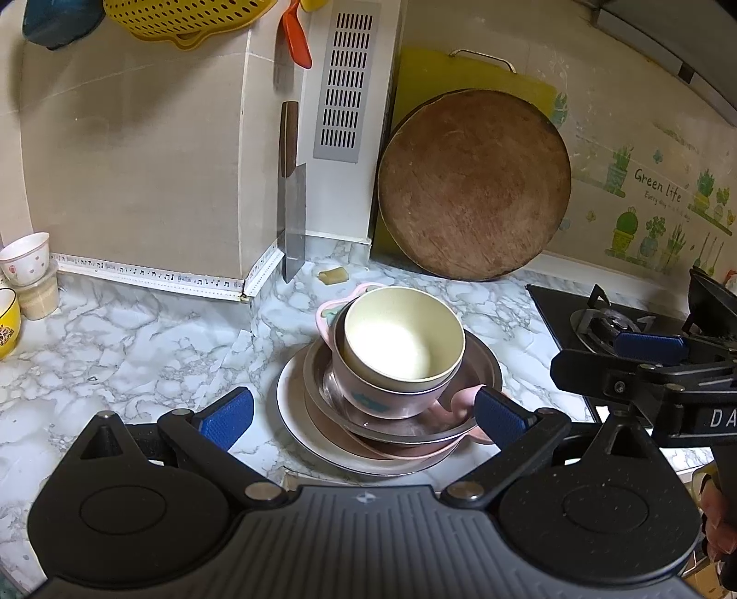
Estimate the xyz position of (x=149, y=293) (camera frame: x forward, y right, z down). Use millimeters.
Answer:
(434, -314, -20)

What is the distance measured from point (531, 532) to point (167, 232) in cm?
47.4

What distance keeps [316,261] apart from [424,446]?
45.0cm

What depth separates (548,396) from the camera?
0.42 metres

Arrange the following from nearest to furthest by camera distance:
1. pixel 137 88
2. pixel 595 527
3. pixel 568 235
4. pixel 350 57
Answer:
pixel 595 527
pixel 137 88
pixel 350 57
pixel 568 235

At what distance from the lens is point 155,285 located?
0.42 metres

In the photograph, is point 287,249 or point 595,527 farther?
point 287,249

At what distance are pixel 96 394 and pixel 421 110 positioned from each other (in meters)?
0.61

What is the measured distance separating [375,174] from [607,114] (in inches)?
22.72

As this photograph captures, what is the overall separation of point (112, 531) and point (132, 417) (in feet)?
1.13

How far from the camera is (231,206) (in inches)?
14.69

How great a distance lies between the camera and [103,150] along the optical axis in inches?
13.13

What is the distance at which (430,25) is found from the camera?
509mm

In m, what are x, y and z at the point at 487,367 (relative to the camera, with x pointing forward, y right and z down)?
(0.322, 0.121, 0.059)

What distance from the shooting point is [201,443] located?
7.6 cm

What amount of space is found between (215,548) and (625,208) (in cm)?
95.9

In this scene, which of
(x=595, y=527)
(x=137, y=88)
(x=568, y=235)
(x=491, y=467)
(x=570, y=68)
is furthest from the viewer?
(x=568, y=235)

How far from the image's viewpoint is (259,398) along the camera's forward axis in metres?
0.36

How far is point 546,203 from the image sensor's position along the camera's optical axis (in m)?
0.57

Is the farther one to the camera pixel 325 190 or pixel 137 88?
pixel 325 190

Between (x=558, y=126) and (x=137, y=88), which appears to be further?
(x=558, y=126)

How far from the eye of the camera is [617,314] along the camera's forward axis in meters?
0.56

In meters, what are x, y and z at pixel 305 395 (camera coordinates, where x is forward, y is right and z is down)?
(0.335, -0.059, 0.088)
